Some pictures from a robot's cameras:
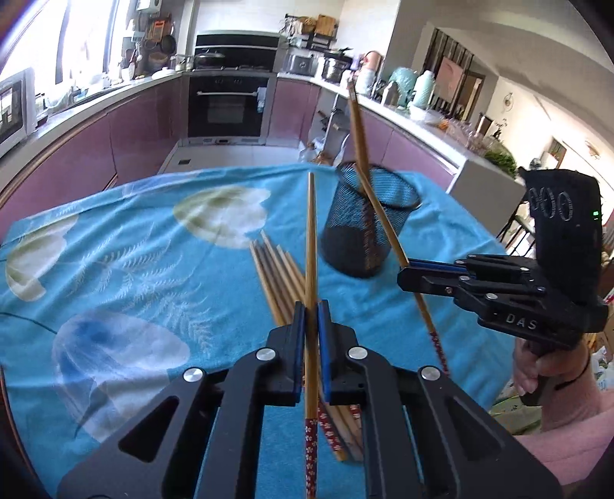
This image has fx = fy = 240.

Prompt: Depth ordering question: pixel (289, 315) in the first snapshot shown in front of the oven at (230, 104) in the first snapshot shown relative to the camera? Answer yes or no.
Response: Yes

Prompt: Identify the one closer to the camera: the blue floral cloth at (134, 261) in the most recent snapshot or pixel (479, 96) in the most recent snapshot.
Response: The blue floral cloth at (134, 261) in the most recent snapshot

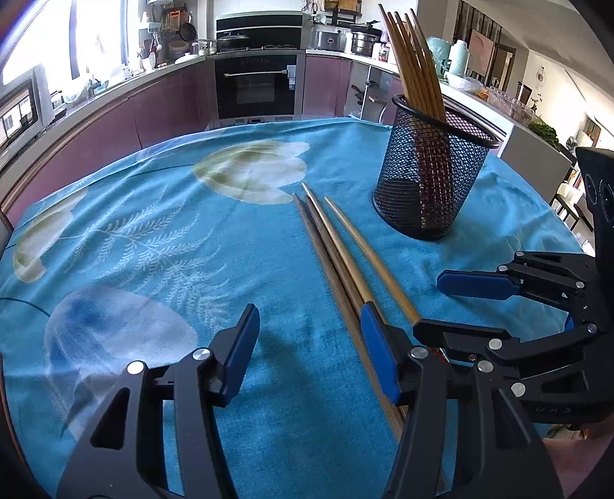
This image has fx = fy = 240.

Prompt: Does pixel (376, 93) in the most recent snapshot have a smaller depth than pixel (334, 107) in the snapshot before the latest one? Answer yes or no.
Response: Yes

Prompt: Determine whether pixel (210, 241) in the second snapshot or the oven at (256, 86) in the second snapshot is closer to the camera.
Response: Pixel (210, 241) in the second snapshot

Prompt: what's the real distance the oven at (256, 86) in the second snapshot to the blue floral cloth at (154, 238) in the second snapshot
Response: 226 centimeters

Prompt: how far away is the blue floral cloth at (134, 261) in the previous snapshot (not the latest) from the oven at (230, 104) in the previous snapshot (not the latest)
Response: 224 centimeters

